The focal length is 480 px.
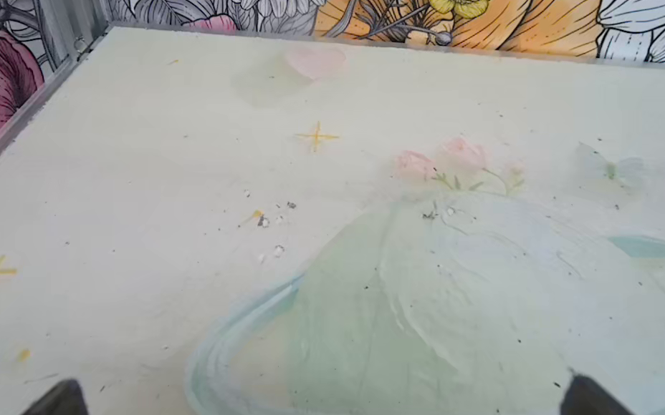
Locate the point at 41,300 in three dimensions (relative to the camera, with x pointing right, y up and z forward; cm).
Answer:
(-14.1, -4.1, 24.2)

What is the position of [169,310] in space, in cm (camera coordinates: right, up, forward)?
(-7.9, -4.5, 24.2)

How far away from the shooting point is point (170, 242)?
268 millimetres

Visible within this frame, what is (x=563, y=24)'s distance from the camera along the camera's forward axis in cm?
42.7

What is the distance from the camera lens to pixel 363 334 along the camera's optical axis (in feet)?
0.778

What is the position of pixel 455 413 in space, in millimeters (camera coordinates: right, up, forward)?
(51, -79, 216)

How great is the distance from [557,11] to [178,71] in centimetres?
33.6

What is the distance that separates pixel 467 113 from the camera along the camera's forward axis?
35.4 cm

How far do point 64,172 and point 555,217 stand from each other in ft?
0.983

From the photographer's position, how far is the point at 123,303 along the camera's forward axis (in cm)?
24.3

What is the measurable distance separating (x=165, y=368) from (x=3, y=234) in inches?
4.94

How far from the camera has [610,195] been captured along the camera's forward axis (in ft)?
0.991

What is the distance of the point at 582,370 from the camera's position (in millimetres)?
229

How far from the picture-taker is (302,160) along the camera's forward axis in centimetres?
31.4

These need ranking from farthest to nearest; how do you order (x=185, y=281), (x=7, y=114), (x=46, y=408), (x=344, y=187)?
1. (x=7, y=114)
2. (x=344, y=187)
3. (x=185, y=281)
4. (x=46, y=408)

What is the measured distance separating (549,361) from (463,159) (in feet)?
0.425

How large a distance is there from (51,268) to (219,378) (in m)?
0.109

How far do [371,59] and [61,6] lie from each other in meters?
0.292

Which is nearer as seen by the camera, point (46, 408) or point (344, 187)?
point (46, 408)

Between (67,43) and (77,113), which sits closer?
(77,113)

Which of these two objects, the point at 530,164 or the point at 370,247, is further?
the point at 530,164

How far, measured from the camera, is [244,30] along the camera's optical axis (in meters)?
0.463

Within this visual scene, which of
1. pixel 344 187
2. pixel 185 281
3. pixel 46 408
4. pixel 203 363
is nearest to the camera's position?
pixel 46 408
